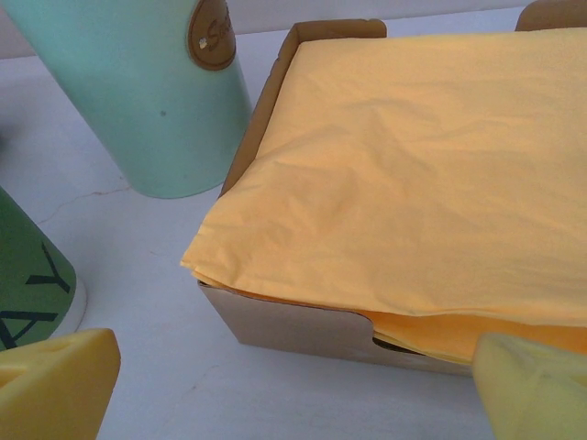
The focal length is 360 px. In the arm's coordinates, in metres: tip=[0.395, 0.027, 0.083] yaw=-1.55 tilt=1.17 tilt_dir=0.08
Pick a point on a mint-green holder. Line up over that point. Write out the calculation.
Mint-green holder: at (156, 101)
Going straight down, the gripper lands at: (320, 410)
Offset right in the picture ≈ -0.074 m
Offset up in the picture ≈ 0.134 m
Picture right, in the arm's axes = (cos(yaw), sin(yaw)) = (cos(-1.55), sin(-1.55)) = (0.021, -1.000)
Picture up, in the arm's axes = (-sin(yaw), cos(yaw)) = (1.000, 0.021)
Move = offset right × picture right + offset up × picture up = -0.074 × (0.021, -1.000) + 0.134 × (1.000, 0.021) = (0.132, 0.077) m
Goal = tip + move = (0.395, 0.027) + (0.132, 0.077) = (0.527, 0.104) m
Length of the move = √(0.132² + 0.077²) = 0.153 m
Lined up to begin with (within 0.02 m)? 0.153 ≥ 0.02, so no
